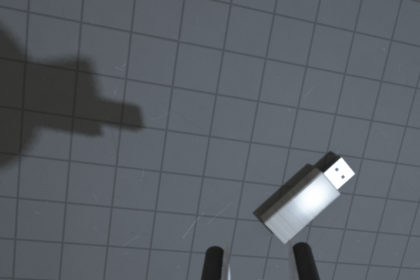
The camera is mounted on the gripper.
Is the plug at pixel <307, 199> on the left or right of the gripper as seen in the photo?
It's right for the plug at pixel <307, 199>.
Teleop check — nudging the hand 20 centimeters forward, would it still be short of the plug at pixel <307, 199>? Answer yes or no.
No
